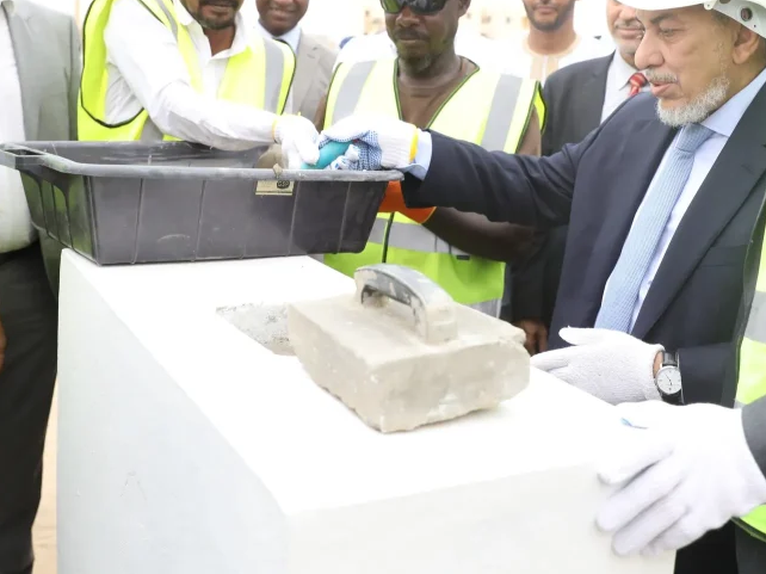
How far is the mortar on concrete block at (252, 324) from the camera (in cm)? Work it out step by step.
Opposite edges: (216, 312), (287, 312)
True size ≈ 10.4 cm
Size in pixels = 287 − 216 = 71 px
Focal length ≈ 800 px
Depth = focal length × true size ÷ size in pixels = 800 × 10.4 ÷ 71 = 117.2 cm
